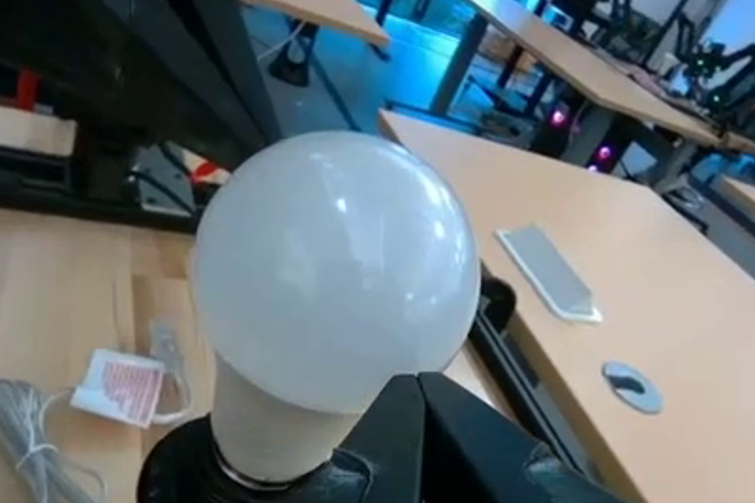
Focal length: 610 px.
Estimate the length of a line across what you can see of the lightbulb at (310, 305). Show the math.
True span ≈ 5.6 cm
Endpoints: (201, 320), (478, 284)
Apparent span = √((478 - 201)² + (320 - 284)²) = 279 px
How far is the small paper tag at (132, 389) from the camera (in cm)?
40.7
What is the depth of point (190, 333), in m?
0.495
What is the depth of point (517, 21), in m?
3.156
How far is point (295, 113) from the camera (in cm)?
301.5
